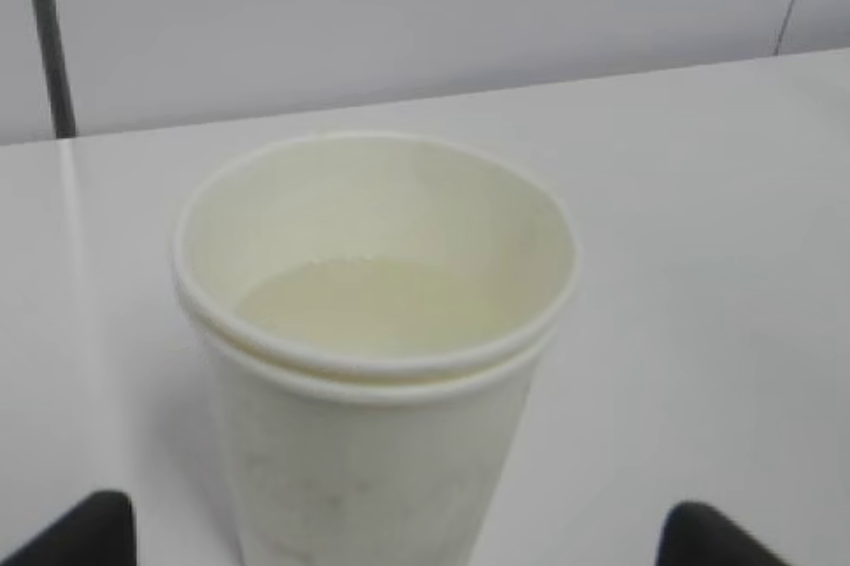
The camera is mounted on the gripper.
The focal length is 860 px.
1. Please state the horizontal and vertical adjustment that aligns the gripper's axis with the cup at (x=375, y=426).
left: 0.4 cm, up: 1.2 cm
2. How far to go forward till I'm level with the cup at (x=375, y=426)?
1.1 cm
